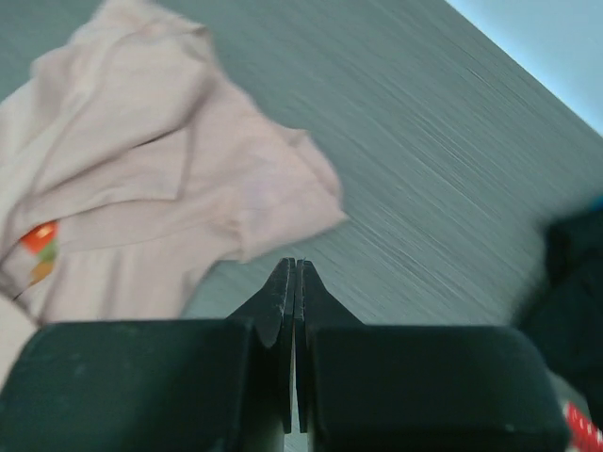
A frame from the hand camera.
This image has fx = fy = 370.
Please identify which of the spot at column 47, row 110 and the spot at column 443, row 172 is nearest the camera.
the spot at column 47, row 110
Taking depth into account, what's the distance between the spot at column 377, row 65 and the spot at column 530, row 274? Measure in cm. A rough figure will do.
about 28 centimeters
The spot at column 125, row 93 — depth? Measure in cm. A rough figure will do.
about 31 centimeters
